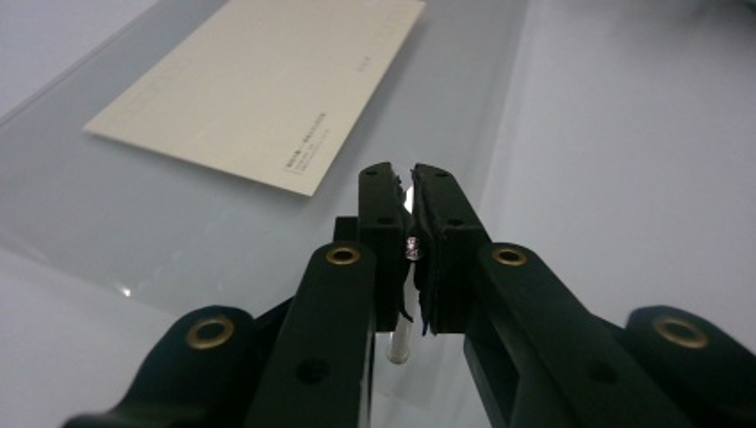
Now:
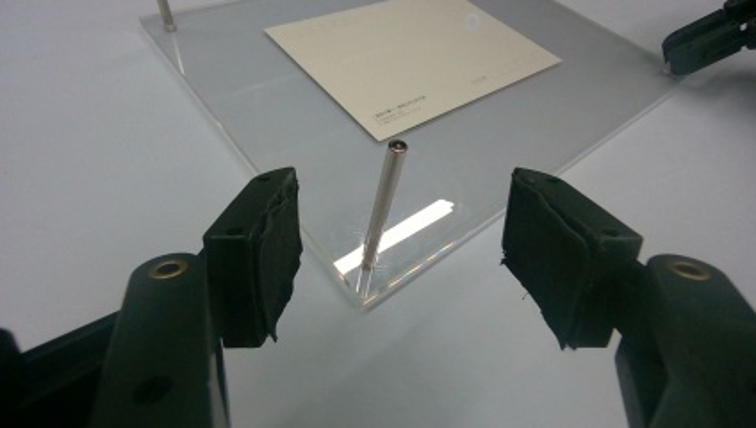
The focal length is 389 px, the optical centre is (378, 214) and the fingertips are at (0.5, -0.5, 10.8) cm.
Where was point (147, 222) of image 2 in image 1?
out of view
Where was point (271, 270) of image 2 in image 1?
out of view
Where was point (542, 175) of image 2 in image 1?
[88, 420]
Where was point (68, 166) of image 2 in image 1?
out of view
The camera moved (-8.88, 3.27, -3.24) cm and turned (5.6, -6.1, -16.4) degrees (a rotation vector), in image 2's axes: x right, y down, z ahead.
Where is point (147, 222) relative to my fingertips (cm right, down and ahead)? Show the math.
Match in image 1: out of view, so can't triangulate
Depth by eye ≈ 17.0 cm
Right of the camera = (x - centre x) · depth / focal length = (147 - 378) · 17.0 / 389 = -10.1 cm
Down from the camera = (y - centre y) · depth / focal length = (222 - 214) · 17.0 / 389 = 0.3 cm
From the fingertips = (right, down, depth) - fingertips = (-10.1, 0.3, 17.0) - (0.5, -0.5, 10.8) = (-10.6, 0.8, 6.2) cm
Between the fingers? no
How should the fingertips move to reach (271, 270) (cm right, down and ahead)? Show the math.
Match in image 1: out of view, so can't triangulate
Depth by eye ≈ 8.3 cm
Right of the camera = (x - centre x) · depth / focal length = (271 - 378) · 8.3 / 389 = -2.3 cm
Down from the camera = (y - centre y) · depth / focal length = (270 - 214) · 8.3 / 389 = 1.2 cm
From the fingertips = (right, down, depth) - fingertips = (-2.3, 1.2, 8.3) - (0.5, -0.5, 10.8) = (-2.8, 1.7, -2.5) cm
Between the fingers? maybe
